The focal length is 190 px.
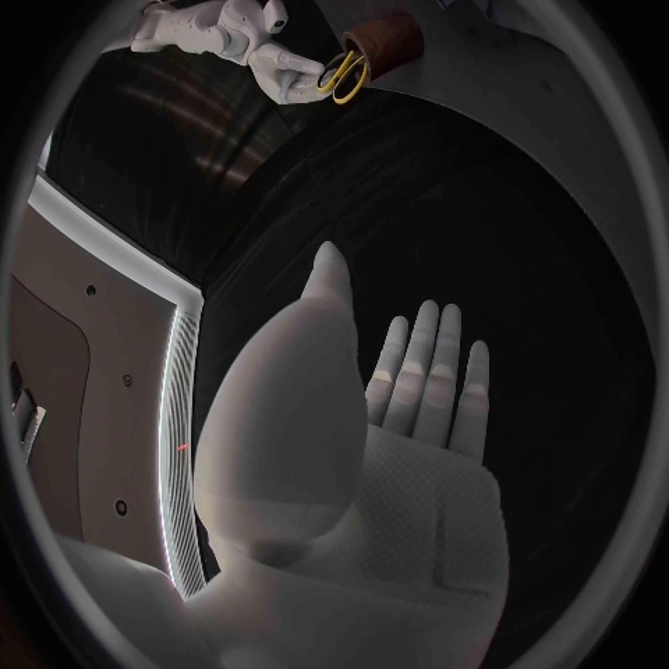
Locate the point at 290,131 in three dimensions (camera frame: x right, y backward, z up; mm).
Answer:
(-271, -839, 957)

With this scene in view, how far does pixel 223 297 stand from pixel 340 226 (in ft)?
2.899

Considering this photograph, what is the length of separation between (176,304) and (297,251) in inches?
42.26

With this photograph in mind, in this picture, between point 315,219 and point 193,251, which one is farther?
point 193,251

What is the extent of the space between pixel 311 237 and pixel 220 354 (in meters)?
0.732

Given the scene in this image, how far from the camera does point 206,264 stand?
1.226 metres

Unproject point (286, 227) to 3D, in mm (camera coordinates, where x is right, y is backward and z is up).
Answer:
(-262, -898, 447)

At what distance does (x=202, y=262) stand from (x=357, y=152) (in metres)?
1.257

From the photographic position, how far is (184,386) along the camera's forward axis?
100.1 cm

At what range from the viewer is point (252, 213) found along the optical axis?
1119 mm

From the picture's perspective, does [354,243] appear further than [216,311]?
No

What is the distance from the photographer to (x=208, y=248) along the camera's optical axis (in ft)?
3.781

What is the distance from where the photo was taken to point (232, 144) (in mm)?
773

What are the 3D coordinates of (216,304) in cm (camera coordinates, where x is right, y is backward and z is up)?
(-83.9, -115.3, 17.2)

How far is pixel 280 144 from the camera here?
34.53 inches

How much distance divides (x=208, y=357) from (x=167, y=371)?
30.8cm

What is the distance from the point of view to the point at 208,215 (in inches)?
39.23

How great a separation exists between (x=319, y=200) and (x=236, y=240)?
741 millimetres

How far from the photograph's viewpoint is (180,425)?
0.893m

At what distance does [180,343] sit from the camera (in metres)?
1.064
